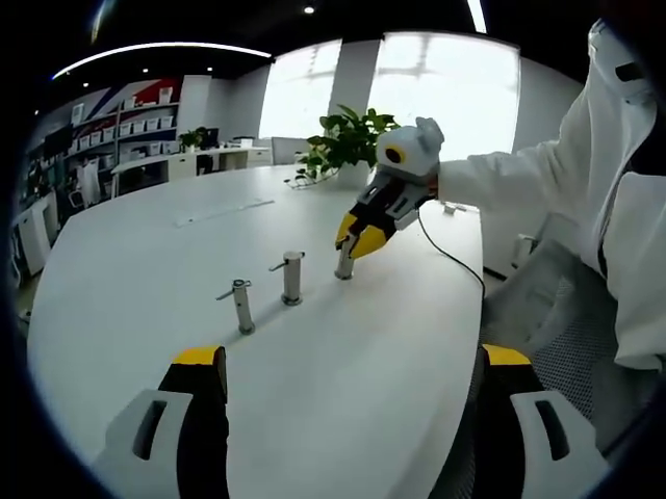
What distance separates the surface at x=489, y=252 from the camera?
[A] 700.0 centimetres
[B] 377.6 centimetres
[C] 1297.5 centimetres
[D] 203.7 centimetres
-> D
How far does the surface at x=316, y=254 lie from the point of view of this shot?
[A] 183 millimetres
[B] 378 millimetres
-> B
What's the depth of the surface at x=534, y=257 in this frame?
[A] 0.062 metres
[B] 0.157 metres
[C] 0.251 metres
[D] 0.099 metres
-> C
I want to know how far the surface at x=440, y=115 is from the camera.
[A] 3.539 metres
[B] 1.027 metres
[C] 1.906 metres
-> C
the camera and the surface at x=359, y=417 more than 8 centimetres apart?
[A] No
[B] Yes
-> B
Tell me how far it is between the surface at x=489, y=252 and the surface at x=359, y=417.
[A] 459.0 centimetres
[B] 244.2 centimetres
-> B
